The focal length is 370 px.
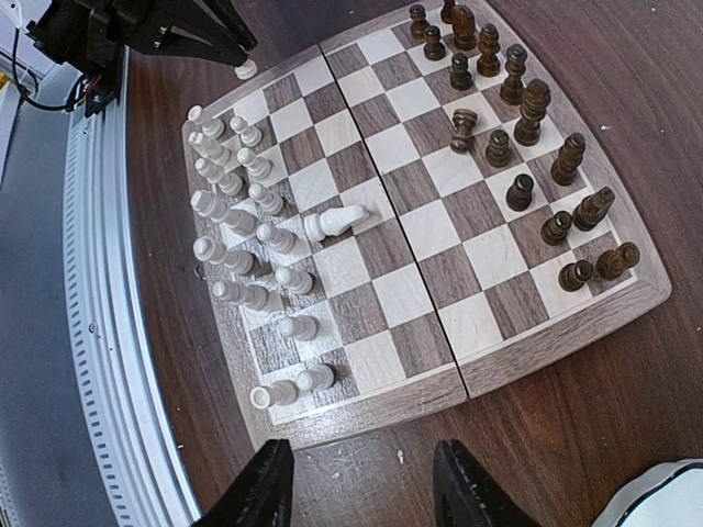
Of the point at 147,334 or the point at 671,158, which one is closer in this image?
the point at 671,158

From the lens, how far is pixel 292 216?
0.246 m

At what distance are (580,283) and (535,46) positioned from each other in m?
0.206

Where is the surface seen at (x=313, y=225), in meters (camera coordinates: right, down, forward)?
(-0.026, -0.021, 0.222)

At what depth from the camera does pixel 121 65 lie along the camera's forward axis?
408 mm

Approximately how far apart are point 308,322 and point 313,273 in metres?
0.031

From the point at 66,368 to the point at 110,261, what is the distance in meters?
0.140

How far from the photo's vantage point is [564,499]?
7.14 inches

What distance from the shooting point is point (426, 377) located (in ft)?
0.658

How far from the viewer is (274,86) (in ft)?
0.908

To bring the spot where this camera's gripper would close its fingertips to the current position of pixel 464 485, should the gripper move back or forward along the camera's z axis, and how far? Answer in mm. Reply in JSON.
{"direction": "back", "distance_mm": 22}

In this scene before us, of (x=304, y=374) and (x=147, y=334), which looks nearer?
(x=304, y=374)

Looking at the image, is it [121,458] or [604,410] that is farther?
[121,458]

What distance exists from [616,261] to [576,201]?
49 millimetres

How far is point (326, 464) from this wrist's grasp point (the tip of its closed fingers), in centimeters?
16.3

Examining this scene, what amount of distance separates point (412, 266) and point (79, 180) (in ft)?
1.398

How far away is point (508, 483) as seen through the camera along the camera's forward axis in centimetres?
19.5

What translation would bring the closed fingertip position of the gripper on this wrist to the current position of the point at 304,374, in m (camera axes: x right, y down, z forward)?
(-0.032, 0.012, 0.117)

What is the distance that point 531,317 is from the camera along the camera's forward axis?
0.627 feet

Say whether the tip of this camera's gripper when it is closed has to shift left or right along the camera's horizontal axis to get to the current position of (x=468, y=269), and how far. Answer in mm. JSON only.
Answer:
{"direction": "right", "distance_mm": 62}

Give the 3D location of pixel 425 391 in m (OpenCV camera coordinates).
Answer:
(0.039, 0.073, 0.199)

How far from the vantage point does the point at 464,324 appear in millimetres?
201

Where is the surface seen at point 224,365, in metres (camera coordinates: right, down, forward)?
(-0.101, 0.079, 0.265)

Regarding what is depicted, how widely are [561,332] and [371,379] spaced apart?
112 mm

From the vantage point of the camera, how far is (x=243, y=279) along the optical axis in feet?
0.811
